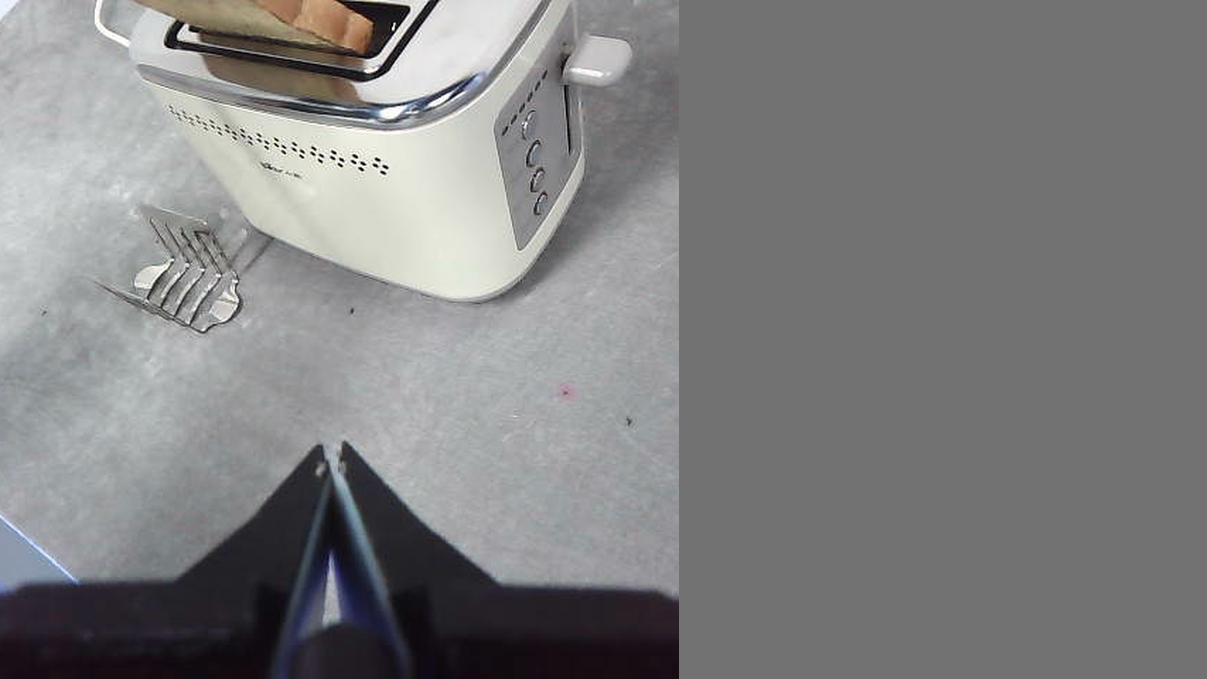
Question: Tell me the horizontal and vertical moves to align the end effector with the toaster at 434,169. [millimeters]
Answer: right: 49, up: 36

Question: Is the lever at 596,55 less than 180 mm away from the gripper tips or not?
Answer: No.

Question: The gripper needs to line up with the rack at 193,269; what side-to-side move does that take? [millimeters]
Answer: left: 118

